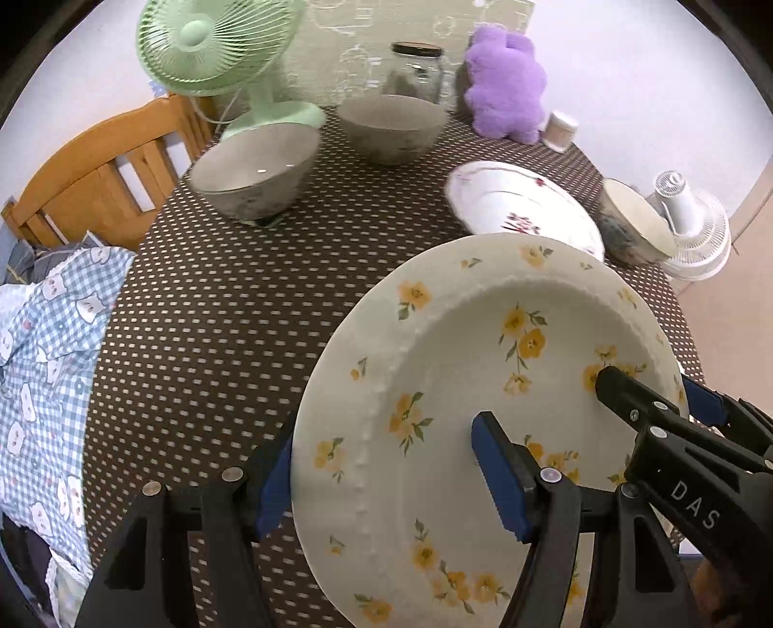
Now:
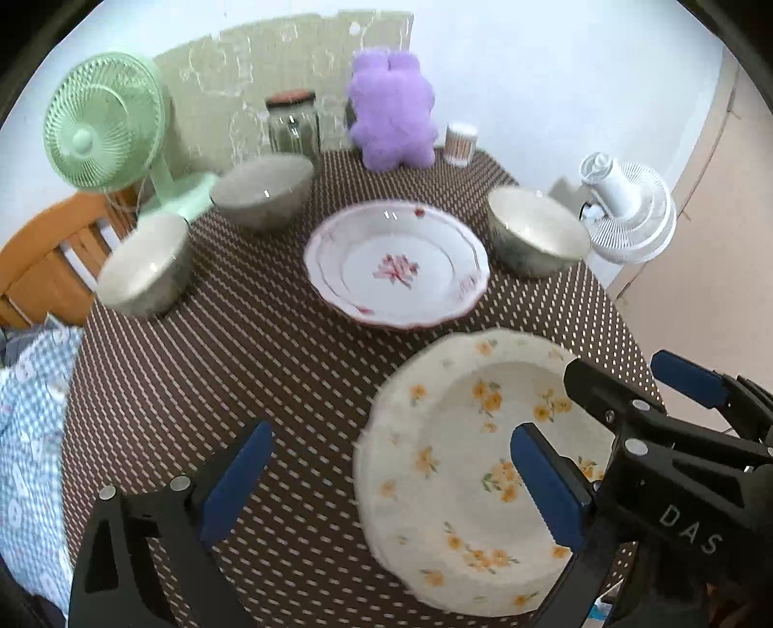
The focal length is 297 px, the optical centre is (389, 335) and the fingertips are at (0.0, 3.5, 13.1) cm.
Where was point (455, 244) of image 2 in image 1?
[572, 217]
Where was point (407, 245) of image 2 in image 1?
[529, 208]
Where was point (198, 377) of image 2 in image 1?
[324, 281]
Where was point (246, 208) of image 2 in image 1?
[385, 133]
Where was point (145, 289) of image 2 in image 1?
[262, 183]
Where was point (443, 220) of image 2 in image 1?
[560, 194]
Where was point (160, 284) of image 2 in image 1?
[282, 181]
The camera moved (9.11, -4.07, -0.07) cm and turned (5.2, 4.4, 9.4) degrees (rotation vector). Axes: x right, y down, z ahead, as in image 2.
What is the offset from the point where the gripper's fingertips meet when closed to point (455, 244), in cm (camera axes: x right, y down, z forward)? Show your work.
Match in image 1: (572, 217)
Lens distortion: too large to triangulate
Estimated depth ≈ 29.6 cm
Right of the camera ≈ 6.9 cm
Down from the camera ≈ -9.6 cm
From the fingertips = (right, down, depth) - fingertips = (6.9, -9.6, 29.6) - (0.0, 3.5, 13.1) = (6.9, -13.1, 16.5) cm
Is that point where the fingertips would close? no
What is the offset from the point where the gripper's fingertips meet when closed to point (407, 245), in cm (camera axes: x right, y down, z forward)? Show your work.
Match in image 1: (529, 208)
Lens distortion: too large to triangulate
Estimated depth ≈ 30.9 cm
Right of the camera ≈ 1.9 cm
Down from the camera ≈ -9.7 cm
From the fingertips = (right, down, depth) - fingertips = (1.9, -9.7, 30.9) - (0.0, 3.5, 13.1) = (1.9, -13.2, 17.8) cm
Is that point where the fingertips would close? no
